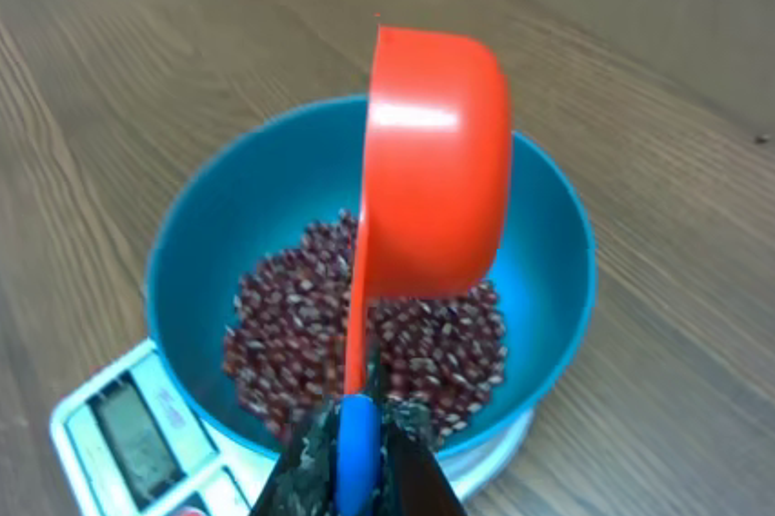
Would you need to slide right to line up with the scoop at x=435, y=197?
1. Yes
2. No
1
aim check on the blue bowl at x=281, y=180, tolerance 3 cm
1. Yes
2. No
2
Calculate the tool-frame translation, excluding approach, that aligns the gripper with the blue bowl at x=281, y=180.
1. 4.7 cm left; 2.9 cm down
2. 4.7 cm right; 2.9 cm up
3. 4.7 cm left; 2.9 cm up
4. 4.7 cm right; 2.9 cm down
1
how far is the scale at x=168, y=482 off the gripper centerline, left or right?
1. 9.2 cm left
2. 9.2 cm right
1
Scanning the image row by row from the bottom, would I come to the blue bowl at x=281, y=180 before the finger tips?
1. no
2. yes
1
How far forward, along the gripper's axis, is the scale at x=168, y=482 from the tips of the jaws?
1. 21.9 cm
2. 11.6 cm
2
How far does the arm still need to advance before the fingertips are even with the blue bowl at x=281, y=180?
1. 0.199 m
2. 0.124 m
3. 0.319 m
1
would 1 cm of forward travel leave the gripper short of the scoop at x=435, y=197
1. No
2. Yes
2
